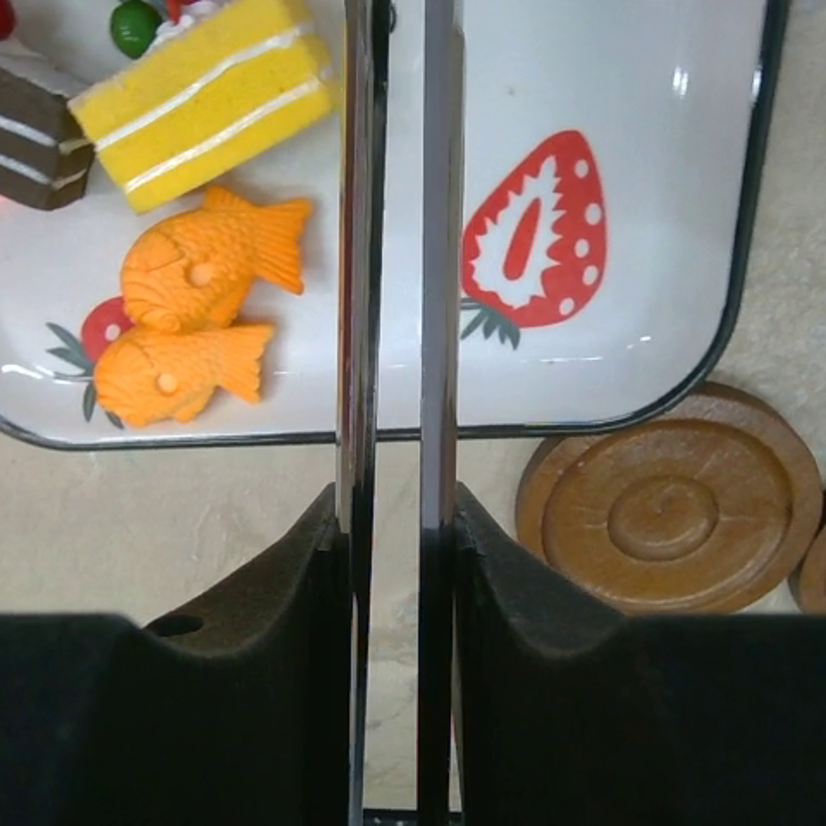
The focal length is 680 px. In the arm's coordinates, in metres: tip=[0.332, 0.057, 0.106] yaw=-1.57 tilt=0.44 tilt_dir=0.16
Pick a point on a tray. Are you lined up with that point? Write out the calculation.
Tray: at (620, 112)
Going straight down, the gripper lands at: (417, 351)
Error right in the picture ≈ 0.057 m
Error up in the picture ≈ 0.074 m
Picture right, in the arm's axes = (cos(yaw), sin(yaw)) = (cos(-1.57), sin(-1.57)) = (0.001, -1.000)
Picture up, in the arm's axes = (-sin(yaw), cos(yaw)) = (1.000, 0.001)
Move = error right * picture right + error up * picture up = 0.057 * (0.001, -1.000) + 0.074 * (1.000, 0.001) = (0.074, -0.057) m
Target = tip + move = (0.332, 0.057) + (0.074, -0.057) = (0.406, 0.000) m
Distance to move = sqrt(0.074^2 + (-0.057)^2) = 0.093 m
Lined up (within 0.02 m)? 0.093 >= 0.02, so no
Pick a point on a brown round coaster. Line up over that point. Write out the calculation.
Brown round coaster: at (685, 511)
Going straight down, the gripper lands at: (417, 351)
Error right in the picture ≈ 0.101 m
Error up in the picture ≈ -0.063 m
Picture right, in the arm's axes = (cos(yaw), sin(yaw)) = (cos(-1.57), sin(-1.57)) = (0.001, -1.000)
Picture up, in the arm's axes = (-sin(yaw), cos(yaw)) = (1.000, 0.001)
Move = error right * picture right + error up * picture up = 0.101 * (0.001, -1.000) + (-0.063) * (1.000, 0.001) = (-0.063, -0.101) m
Target = tip + move = (0.332, 0.057) + (-0.063, -0.101) = (0.269, -0.044) m
Distance to move = sqrt((-0.063)^2 + (-0.101)^2) = 0.119 m
Already lined up (within 0.02 m)? 0.119 >= 0.02, so no
